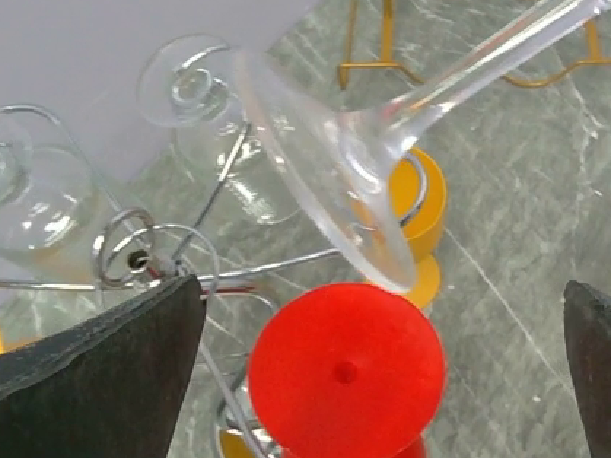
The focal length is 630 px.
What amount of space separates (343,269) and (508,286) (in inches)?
6.45

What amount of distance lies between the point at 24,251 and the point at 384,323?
0.198m

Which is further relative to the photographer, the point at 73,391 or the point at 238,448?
the point at 238,448

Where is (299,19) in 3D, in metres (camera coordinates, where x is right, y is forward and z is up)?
(-0.005, 0.801, 0.264)

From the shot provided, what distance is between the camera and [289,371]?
0.247m

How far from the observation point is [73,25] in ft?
1.919

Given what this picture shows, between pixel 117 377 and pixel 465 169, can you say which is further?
pixel 465 169

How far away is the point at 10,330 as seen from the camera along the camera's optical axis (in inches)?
26.28

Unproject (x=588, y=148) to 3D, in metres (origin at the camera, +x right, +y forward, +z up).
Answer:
(0.308, 0.647, 0.088)

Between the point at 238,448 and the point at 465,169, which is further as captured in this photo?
the point at 465,169

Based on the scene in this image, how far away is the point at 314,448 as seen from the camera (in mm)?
228

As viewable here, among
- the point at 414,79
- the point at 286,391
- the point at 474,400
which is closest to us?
the point at 286,391

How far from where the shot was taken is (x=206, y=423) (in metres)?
0.588

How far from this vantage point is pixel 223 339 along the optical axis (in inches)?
24.53

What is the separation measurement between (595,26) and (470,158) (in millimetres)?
250

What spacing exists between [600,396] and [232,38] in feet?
2.247

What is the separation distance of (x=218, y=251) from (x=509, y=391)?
321 mm

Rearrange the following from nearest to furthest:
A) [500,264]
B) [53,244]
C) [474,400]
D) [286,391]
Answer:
[286,391] → [53,244] → [474,400] → [500,264]

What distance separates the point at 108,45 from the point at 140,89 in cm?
6.5

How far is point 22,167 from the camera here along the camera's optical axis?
12.72 inches

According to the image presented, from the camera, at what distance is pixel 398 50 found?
2.472 ft

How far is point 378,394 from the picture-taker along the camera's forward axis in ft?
0.780

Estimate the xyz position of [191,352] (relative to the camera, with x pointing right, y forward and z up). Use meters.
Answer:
(-0.025, 0.149, -0.028)
